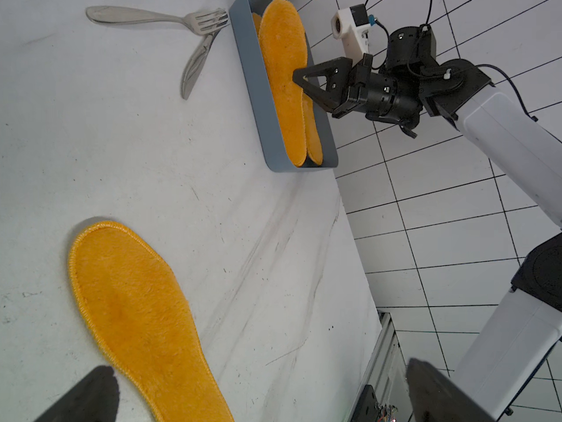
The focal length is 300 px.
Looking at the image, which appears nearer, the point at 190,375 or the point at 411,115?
the point at 190,375

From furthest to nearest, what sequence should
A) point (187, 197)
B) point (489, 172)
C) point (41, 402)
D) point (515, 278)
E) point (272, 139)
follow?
point (489, 172) → point (272, 139) → point (515, 278) → point (187, 197) → point (41, 402)

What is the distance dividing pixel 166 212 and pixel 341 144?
0.473 metres

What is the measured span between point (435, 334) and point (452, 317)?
53 millimetres

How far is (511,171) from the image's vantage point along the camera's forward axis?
0.363 metres

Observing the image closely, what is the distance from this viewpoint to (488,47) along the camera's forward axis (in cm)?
51.9

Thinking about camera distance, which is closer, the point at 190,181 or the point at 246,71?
the point at 190,181

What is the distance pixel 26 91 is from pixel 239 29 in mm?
315

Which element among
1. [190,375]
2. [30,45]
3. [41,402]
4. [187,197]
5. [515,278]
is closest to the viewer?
[41,402]

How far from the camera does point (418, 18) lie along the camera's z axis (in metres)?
0.551

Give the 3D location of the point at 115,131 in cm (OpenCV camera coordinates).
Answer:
(-14.9, -6.7, 25.4)

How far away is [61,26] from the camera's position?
0.230 meters

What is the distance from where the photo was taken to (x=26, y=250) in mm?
184

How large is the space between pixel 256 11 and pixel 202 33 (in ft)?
0.509

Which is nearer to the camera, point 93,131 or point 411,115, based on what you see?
point 93,131

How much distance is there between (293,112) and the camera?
1.424 feet

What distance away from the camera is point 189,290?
289mm

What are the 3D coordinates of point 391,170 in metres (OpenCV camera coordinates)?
(0.222, -0.078, 0.632)

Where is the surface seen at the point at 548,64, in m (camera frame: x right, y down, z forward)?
(0.405, -0.211, 0.492)

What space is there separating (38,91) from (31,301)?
0.144 metres

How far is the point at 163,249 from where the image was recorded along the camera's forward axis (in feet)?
0.897

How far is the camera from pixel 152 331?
24.2 cm

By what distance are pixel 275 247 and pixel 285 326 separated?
0.099 meters
